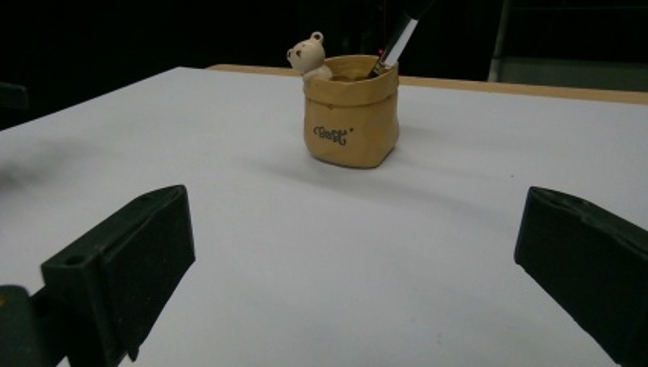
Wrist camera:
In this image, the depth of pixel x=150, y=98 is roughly 52.8 cm.
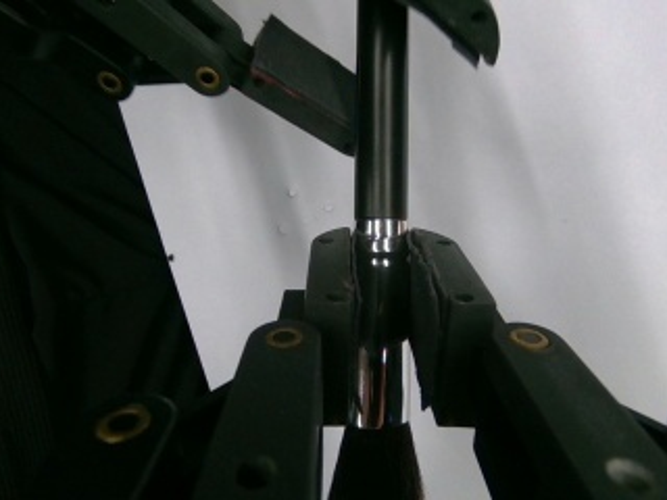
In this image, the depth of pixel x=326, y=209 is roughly 17.3 cm.
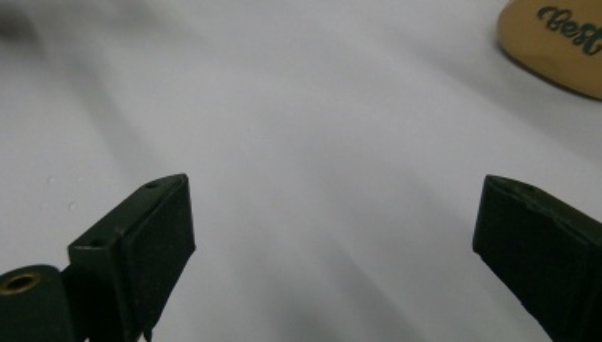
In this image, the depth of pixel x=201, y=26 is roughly 23.0 cm.
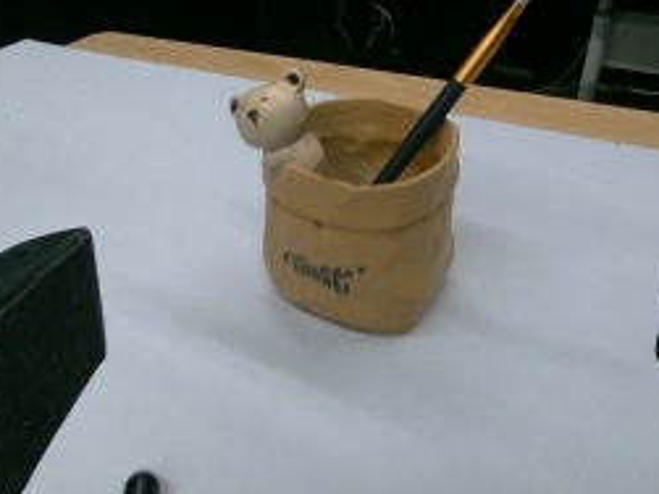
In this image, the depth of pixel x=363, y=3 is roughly 184.0 cm.
